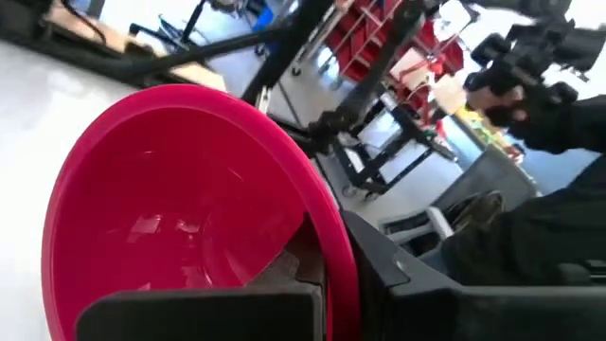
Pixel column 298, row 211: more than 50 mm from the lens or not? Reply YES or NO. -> YES
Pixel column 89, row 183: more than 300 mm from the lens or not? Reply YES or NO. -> NO
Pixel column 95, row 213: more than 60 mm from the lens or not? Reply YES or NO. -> YES
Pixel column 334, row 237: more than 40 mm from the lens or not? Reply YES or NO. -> YES
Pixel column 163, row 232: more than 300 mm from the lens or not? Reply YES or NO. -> NO
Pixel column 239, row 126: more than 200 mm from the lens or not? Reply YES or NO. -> NO
